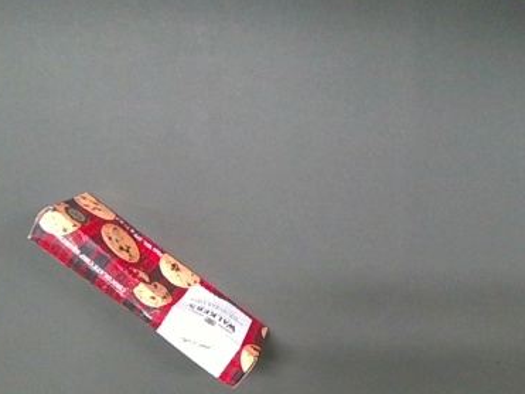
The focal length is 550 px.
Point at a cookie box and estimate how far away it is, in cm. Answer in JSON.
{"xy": [79, 230], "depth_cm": 47.9}
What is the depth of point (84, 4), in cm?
50.2
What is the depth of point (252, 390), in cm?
58.6
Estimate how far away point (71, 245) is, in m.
0.47
